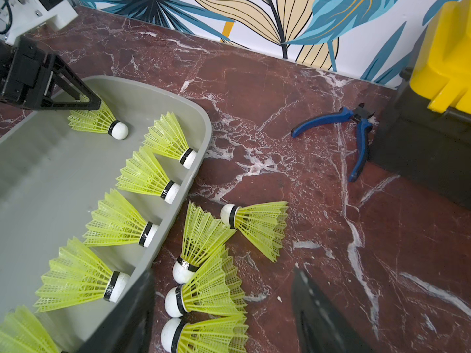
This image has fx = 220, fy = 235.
> if the hand moves 60 cm straight ahead, does it still fall short of the pliers
No
> How far is the neon yellow-green plastic shuttlecock located at column 17, row 337 from the end effector fingertips (centimetres)? No need to be exact.
23 cm
> Determine the left-right offset of the pliers from the fingertips. Use centimetres. No need to be exact.
Right by 23 cm
